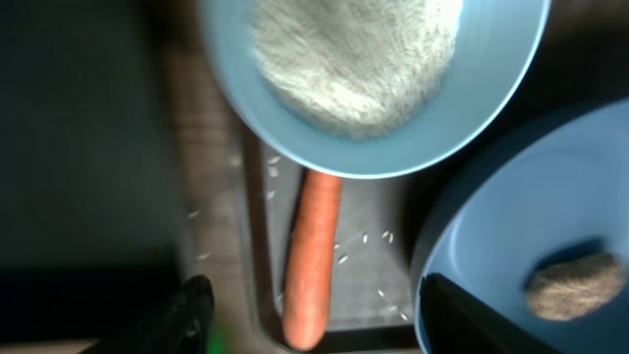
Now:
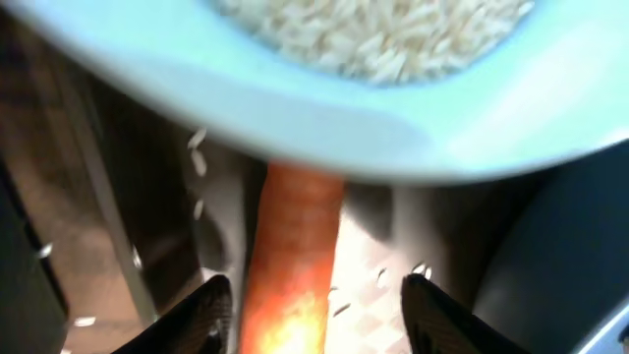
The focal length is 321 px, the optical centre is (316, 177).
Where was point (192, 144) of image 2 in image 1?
[271, 163]
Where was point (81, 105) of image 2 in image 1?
[225, 146]
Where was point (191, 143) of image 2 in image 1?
[270, 163]
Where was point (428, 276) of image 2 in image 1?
[391, 238]
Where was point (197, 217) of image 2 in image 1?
[269, 199]
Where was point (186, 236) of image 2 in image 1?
[263, 209]
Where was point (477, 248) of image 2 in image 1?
[418, 222]
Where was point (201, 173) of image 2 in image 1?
[274, 177]
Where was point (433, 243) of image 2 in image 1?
[392, 218]
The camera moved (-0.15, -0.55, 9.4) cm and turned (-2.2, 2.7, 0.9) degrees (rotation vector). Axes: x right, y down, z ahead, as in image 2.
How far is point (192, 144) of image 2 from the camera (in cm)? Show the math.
In image 1: (271, 163)
Lens distortion: small
Without the rotation = (271, 163) rotated by (2.2, -2.7, -0.9) degrees = (255, 151)
Shift in x = 255 − 192 = 63 px
Pixels from centre = 255 − 316 = -61 px
Depth = (focal length × move right − pixels from centre × move ahead) / shift = (321 × (-0.15) − (-61) × 9.4) / 63 = (-48.15 − (-573.4)) / 63 = 525.25 / 63 = 8.3 cm
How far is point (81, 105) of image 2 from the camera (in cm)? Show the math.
In image 1: (225, 146)
Lens distortion: small
Without the rotation = (225, 146) rotated by (2.2, -2.7, -0.9) degrees = (207, 135)
Shift in x = 207 − 81 = 126 px
Pixels from centre = 207 − 316 = -109 px
Depth = (focal length × move right − pixels from centre × move ahead) / shift = (321 × (-0.15) − (-109) × 9.4) / 126 = (-48.15 − (-1024.6)) / 126 = 976.45 / 126 = 7.7 cm
